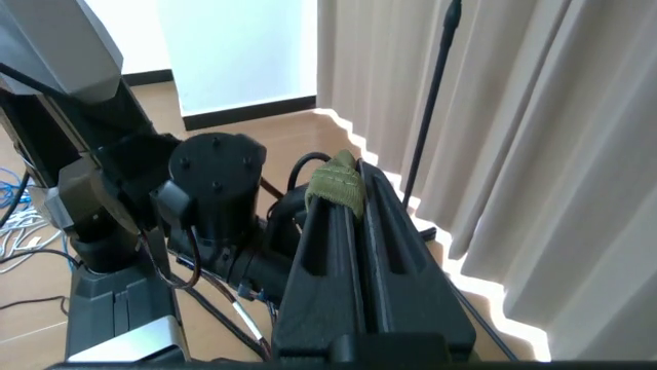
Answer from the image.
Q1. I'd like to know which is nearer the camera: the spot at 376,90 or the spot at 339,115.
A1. spot at 376,90

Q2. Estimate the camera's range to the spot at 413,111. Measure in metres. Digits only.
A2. 1.22

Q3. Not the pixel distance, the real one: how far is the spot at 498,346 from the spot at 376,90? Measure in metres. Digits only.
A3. 1.00

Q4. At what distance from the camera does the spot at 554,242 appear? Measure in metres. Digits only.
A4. 0.87

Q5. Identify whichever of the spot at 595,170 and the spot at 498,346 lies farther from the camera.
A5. spot at 498,346

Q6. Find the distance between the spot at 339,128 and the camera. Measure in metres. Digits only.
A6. 1.82

